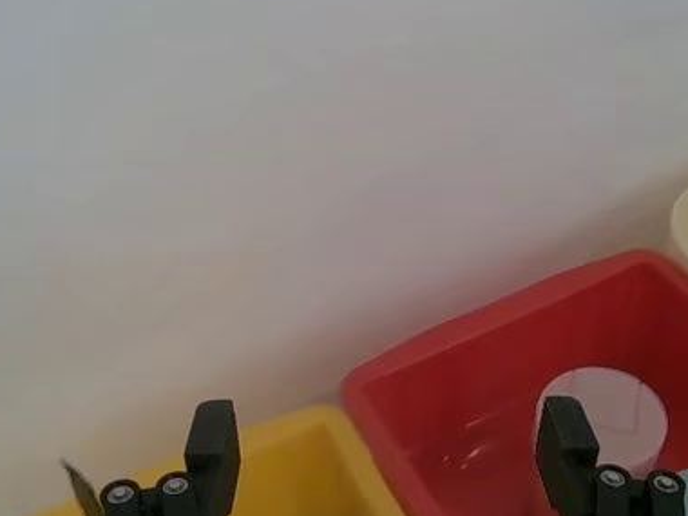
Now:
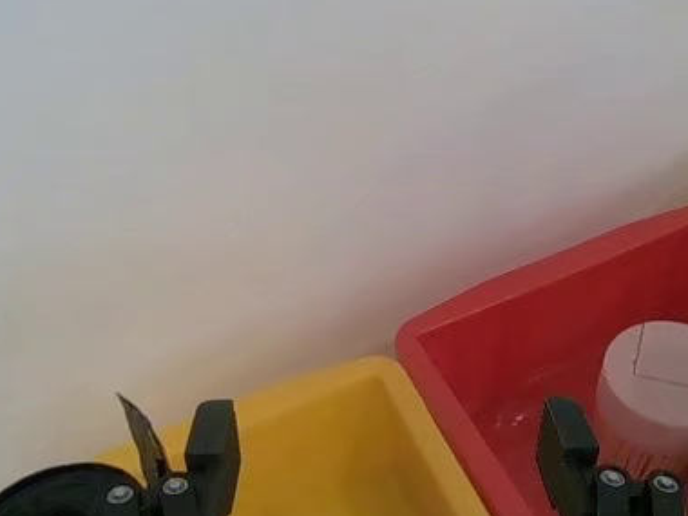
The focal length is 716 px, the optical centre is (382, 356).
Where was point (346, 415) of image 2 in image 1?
[292, 464]
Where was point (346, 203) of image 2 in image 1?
[289, 258]
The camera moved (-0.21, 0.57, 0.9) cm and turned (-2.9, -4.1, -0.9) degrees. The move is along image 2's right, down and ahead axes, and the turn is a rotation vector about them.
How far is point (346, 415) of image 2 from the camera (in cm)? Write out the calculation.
Same point in image 1: (292, 464)
Lens distortion: small
With the camera's turn undone = (292, 464) rotated by (2.9, 4.1, 0.9) degrees = (343, 426)
Parallax in y = 426 - 415 = 11 px
Pixels from centre = 426 - 356 = 70 px
Depth = (focal length * move down - pixels from centre * move ahead) / parallax = (716 * 0.57 - 70 * 0.9) / 11 = (408.12 - 63) / 11 = 345.12 / 11 = 31.4 cm
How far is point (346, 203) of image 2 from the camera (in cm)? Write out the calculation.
Same point in image 1: (289, 258)
Lens distortion: small
With the camera's turn undone = (289, 258) rotated by (2.9, 4.1, 0.9) degrees = (342, 221)
Parallax in y = 221 - 203 = 18 px
Pixels from centre = 221 - 356 = -135 px
Depth = (focal length * move down - pixels from centre * move ahead) / parallax = (716 * 0.57 - (-135) * 0.9) / 18 = (408.12 - (-121.5)) / 18 = 529.62 / 18 = 29.4 cm
